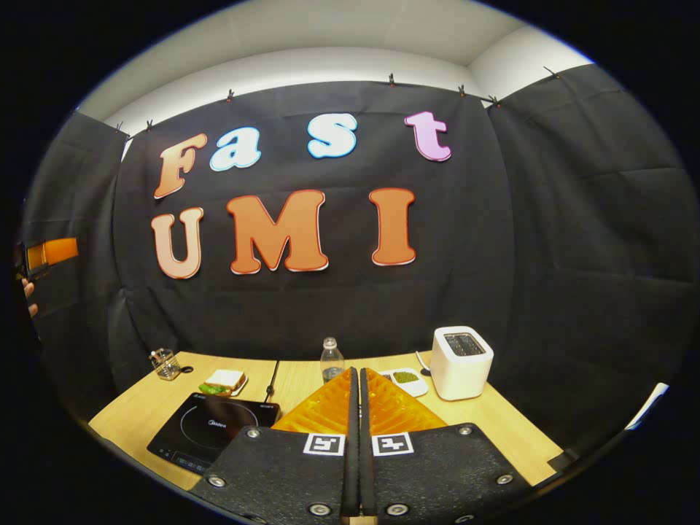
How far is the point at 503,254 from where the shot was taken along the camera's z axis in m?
0.82

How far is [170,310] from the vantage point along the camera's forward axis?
0.77 m

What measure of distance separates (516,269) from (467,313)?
1.010 feet

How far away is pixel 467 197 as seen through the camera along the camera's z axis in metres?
0.81

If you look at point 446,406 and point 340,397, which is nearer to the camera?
point 340,397

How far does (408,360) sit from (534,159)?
1.05 metres

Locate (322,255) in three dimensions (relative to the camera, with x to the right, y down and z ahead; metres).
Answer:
(-0.093, -0.027, 0.787)

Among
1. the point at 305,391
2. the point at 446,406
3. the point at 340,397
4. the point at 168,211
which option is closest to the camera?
the point at 340,397

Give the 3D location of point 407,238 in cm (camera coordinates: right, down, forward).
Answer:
(20.6, -10.0, 81.0)

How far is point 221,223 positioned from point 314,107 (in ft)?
2.06

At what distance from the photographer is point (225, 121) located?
718 mm

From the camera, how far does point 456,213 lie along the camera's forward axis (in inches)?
31.81

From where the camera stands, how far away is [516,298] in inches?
31.12

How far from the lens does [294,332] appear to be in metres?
0.81

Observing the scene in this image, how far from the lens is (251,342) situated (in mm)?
796

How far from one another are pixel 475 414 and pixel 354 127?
3.542 ft

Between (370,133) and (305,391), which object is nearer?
(305,391)
